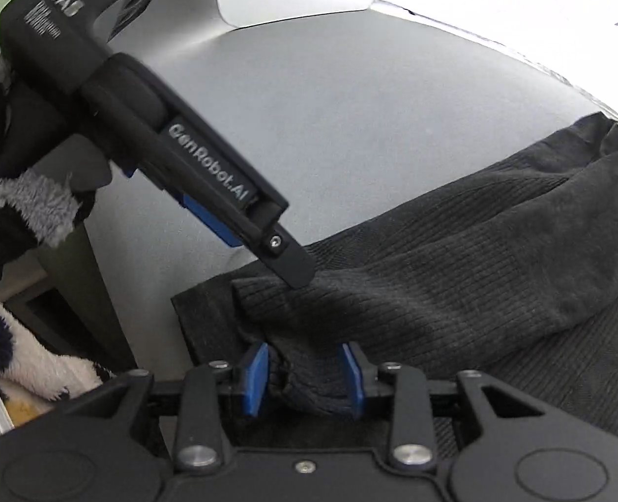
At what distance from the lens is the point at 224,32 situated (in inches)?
26.59

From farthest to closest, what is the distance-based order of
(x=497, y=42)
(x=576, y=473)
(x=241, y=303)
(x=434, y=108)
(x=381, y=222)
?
1. (x=497, y=42)
2. (x=434, y=108)
3. (x=381, y=222)
4. (x=241, y=303)
5. (x=576, y=473)

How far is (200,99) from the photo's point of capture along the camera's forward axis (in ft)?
1.559

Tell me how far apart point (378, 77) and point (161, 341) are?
458 mm

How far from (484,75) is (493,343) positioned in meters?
0.496

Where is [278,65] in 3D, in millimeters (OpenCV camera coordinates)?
(-49, -297, 535)

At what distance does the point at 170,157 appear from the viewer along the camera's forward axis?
4.16 inches

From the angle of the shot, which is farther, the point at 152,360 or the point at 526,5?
the point at 526,5

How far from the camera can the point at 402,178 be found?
351 mm

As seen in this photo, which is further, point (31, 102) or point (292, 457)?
point (31, 102)

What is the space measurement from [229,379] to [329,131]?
35.7 centimetres

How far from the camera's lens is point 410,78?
49.5cm

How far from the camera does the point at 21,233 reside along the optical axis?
0.115m

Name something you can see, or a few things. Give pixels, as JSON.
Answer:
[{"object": "sweater", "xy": [472, 263]}]

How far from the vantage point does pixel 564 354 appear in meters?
0.226

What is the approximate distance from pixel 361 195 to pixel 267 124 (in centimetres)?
16.2

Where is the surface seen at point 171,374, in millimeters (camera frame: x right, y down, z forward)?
(-96, 86, 234)

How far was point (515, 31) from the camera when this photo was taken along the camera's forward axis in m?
0.533
